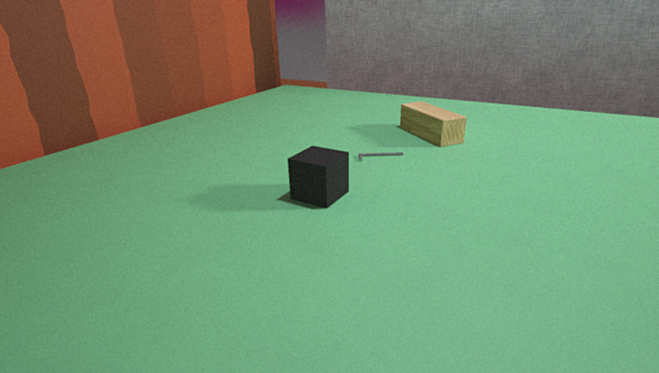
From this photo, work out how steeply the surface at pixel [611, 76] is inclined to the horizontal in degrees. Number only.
90
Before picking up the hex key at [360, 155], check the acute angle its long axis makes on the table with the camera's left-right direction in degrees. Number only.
0
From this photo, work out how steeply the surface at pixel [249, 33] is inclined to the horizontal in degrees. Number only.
90
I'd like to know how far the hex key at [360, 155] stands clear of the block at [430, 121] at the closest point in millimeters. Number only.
66
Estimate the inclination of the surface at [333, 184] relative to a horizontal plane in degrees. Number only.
90
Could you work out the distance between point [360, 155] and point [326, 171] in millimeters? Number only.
161
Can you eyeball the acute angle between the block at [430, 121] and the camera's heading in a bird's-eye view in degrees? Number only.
21
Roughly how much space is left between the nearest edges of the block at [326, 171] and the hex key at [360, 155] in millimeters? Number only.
90
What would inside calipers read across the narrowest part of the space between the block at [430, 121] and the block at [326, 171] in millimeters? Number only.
203
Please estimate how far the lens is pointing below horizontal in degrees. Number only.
25
